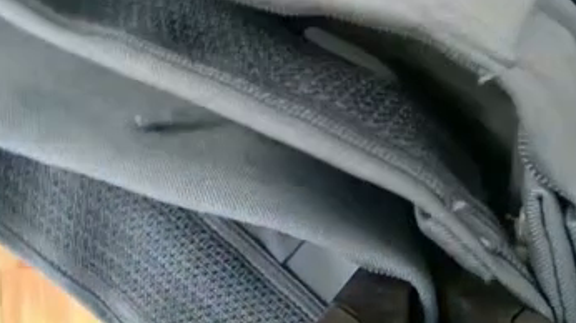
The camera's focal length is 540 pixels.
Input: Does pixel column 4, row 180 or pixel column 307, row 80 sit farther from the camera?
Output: Pixel column 4, row 180
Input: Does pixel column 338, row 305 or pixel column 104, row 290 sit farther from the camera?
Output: Pixel column 104, row 290
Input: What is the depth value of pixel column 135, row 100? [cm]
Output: Around 11cm
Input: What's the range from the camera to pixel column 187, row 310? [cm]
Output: Around 13cm
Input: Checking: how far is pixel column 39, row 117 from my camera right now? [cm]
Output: Around 11cm
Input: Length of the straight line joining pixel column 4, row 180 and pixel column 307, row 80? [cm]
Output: Around 8cm
